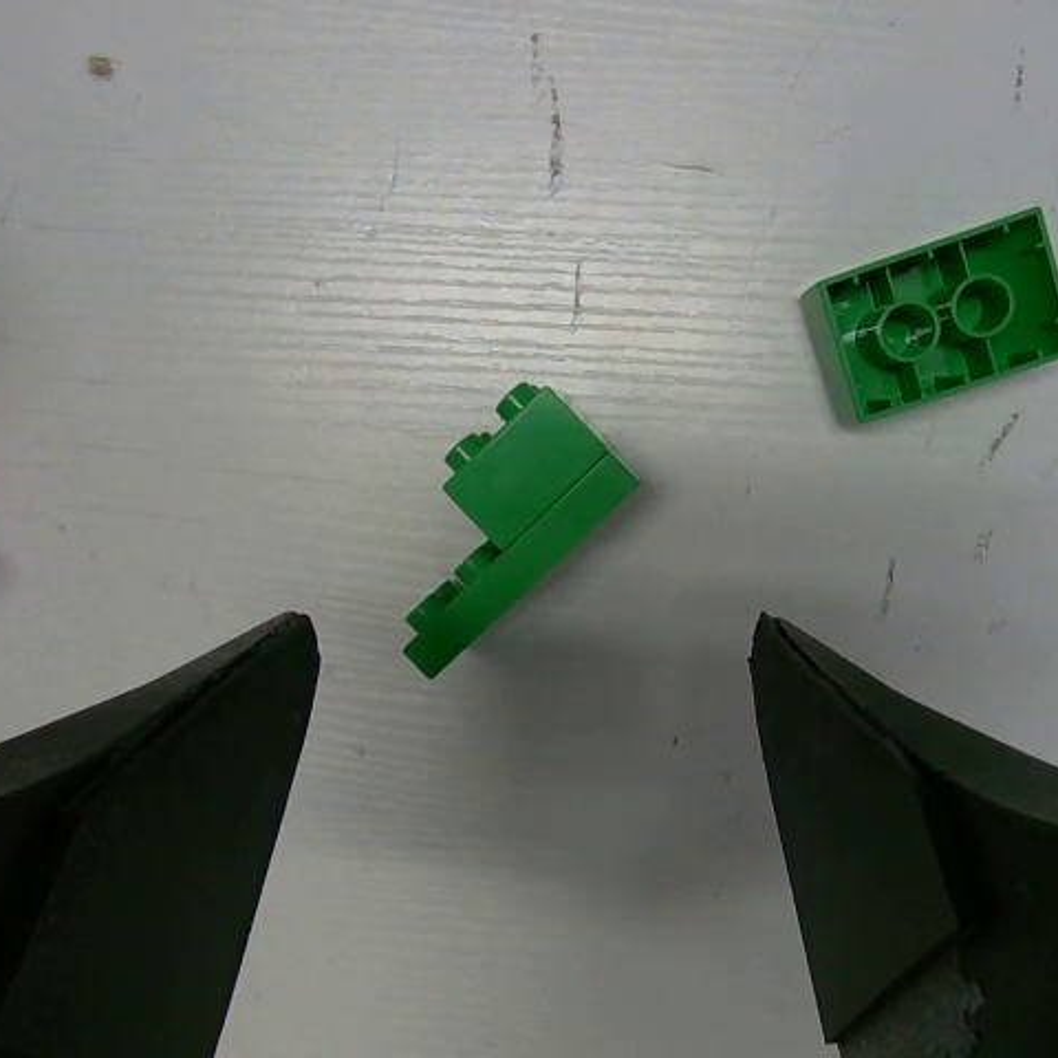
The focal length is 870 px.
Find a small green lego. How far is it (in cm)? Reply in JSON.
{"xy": [536, 483], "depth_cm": 18.3}
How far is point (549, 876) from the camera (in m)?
0.229
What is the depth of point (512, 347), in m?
0.210
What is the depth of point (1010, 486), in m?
0.206
